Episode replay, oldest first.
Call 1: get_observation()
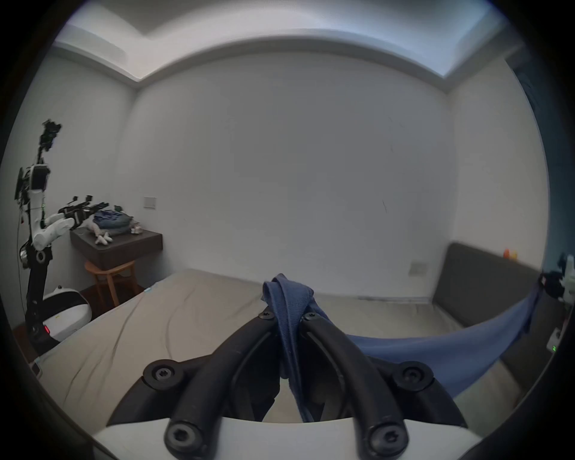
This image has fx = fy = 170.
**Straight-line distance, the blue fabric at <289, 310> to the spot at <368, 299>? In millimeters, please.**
1133 mm.

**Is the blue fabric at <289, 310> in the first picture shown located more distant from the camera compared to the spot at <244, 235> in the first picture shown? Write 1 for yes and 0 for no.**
0

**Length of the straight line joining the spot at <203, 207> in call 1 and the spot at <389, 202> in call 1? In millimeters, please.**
1198 mm.

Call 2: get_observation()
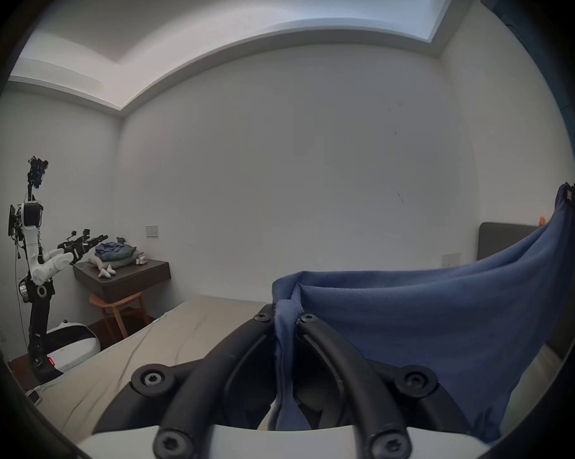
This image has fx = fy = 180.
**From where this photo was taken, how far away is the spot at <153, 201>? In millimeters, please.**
1180 mm.

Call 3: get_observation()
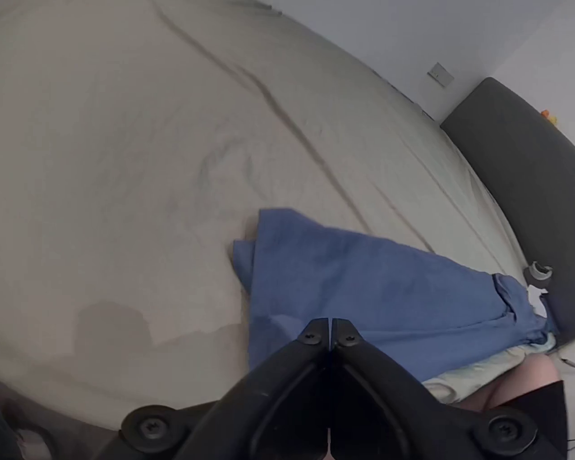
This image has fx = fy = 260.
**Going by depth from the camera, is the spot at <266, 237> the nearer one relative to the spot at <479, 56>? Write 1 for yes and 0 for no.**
1

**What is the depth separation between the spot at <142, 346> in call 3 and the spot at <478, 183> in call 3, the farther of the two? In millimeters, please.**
819 mm.

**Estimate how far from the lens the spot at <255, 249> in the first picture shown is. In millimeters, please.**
1057 mm.

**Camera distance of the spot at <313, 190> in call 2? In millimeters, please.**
951 mm.

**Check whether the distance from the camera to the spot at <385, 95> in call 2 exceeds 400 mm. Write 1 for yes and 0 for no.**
1

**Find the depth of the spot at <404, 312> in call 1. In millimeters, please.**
838 mm.

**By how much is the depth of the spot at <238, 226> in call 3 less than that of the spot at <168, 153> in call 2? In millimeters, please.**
894 mm.

